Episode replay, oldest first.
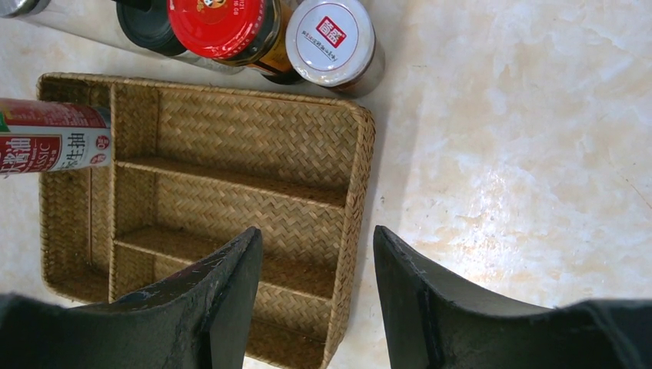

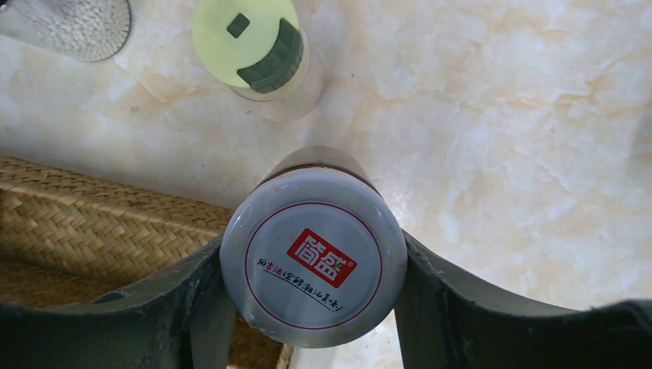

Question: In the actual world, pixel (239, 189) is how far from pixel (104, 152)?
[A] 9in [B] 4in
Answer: B

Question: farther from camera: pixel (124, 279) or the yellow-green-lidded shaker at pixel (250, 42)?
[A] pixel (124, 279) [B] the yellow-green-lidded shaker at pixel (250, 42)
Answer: A

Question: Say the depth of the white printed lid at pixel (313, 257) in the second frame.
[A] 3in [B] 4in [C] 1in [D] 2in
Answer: B

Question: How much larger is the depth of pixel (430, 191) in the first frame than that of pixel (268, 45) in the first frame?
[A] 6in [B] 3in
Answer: B

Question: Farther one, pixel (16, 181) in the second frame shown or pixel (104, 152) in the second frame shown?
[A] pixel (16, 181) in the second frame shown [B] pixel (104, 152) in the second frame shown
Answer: B

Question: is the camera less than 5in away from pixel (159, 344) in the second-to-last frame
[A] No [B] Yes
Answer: B

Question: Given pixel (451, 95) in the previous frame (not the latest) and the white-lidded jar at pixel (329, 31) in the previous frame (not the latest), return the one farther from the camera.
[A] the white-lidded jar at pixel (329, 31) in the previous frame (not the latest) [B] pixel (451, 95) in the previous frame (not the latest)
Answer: B

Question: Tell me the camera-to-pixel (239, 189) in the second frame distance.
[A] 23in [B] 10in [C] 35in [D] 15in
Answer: B

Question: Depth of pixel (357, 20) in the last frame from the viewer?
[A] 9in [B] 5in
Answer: A

